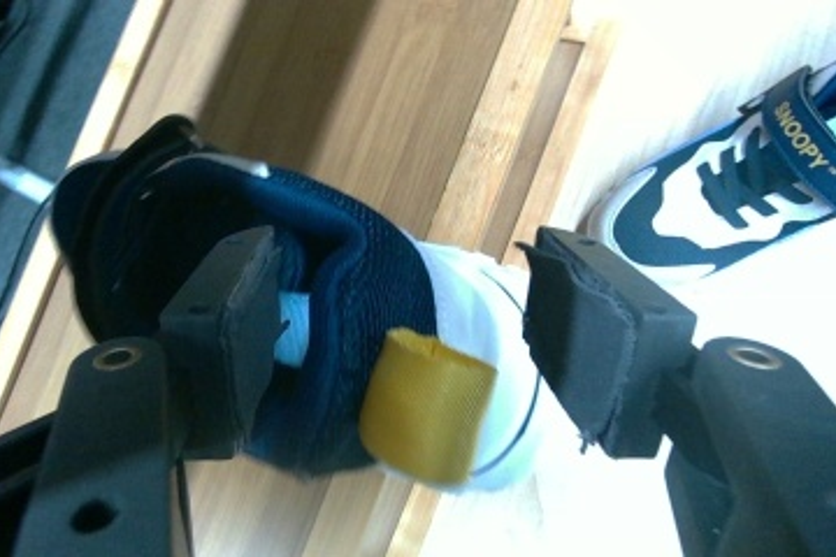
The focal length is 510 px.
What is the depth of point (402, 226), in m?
0.207
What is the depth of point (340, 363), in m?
0.123
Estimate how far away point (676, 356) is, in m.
0.078
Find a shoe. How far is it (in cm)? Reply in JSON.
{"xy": [767, 177], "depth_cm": 26.8}
